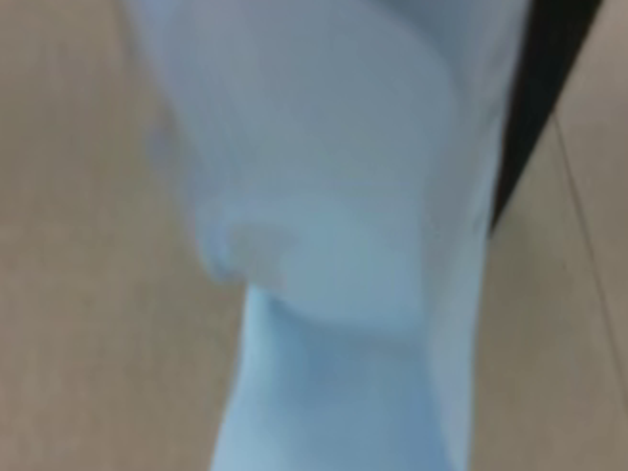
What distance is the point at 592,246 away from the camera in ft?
0.463

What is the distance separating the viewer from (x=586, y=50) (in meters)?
0.157

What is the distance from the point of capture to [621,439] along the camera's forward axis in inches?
5.05

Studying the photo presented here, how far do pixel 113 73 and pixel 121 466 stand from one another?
0.051 meters

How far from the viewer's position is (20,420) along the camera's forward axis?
0.406 feet

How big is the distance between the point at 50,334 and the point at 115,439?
0.014 meters

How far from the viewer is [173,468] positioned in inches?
4.81

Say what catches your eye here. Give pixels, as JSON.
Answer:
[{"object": "medical equipment", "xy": [337, 194]}]

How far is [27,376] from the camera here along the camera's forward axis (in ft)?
0.414

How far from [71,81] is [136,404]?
4.4cm

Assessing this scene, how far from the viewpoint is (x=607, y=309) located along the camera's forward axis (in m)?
0.137

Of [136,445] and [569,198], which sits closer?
[136,445]

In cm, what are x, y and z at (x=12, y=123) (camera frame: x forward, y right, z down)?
(14.3, -3.6, -1.3)

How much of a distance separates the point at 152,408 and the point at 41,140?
3.7 cm

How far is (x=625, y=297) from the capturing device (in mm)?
138

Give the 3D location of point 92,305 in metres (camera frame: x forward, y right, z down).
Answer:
(0.131, -0.025, 0.008)
